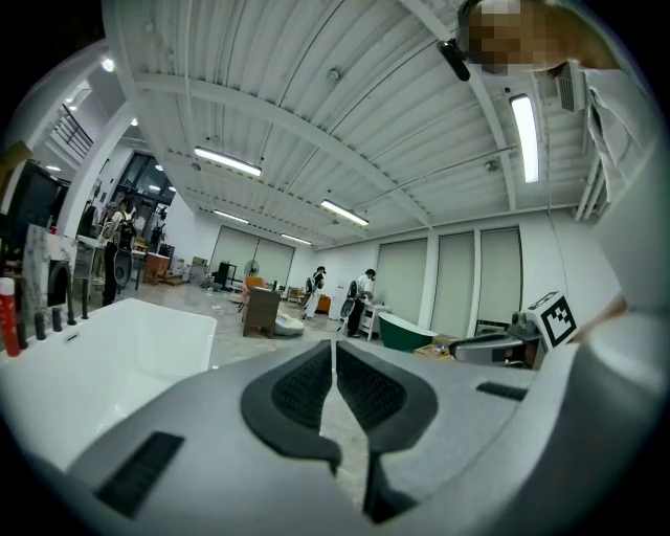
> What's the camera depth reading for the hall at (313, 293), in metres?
4.19 metres
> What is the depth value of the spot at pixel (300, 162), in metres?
2.36 metres
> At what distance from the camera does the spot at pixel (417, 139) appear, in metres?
1.51 metres
